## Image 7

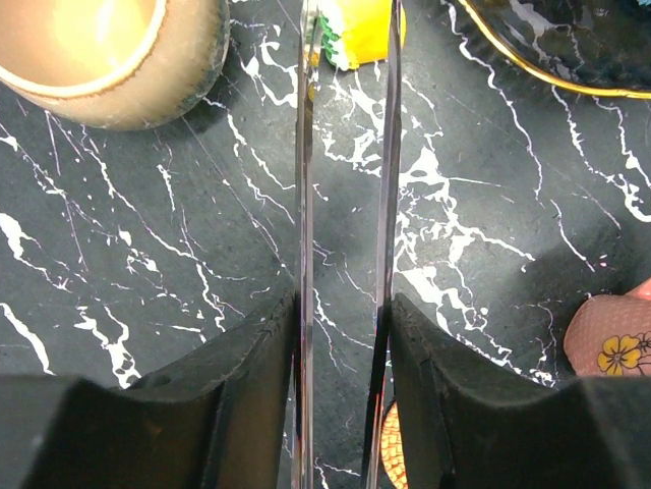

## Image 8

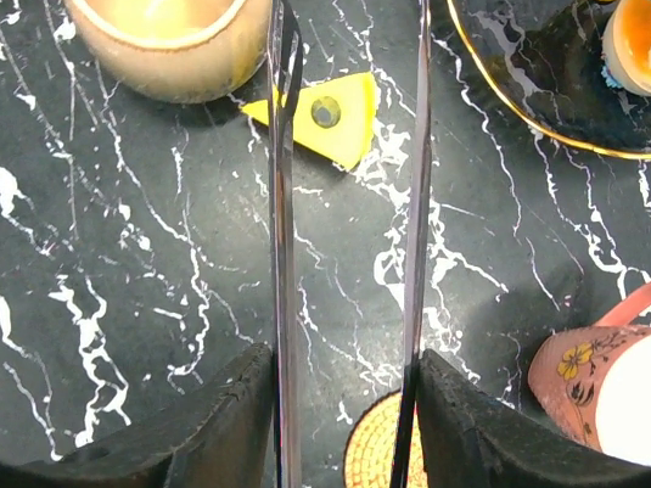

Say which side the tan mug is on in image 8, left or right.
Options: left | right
right
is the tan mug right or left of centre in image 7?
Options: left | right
left
